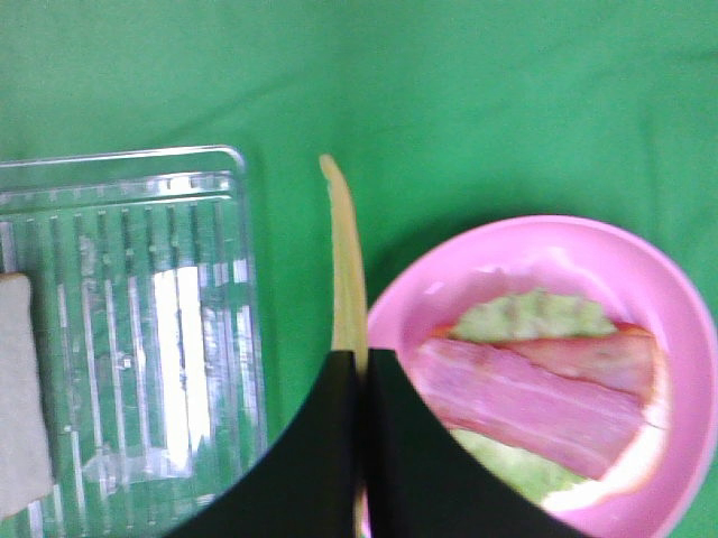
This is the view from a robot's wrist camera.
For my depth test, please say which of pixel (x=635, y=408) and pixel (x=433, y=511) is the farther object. pixel (x=635, y=408)
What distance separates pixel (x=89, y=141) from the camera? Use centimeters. approximately 26.8 cm
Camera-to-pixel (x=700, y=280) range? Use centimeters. approximately 32.3 cm
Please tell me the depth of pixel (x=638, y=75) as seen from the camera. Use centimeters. approximately 30.5 cm
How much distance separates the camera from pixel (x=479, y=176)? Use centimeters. approximately 29.8 cm
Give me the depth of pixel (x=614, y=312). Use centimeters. approximately 30.5 cm
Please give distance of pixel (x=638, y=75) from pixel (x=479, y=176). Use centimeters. approximately 10.4 cm
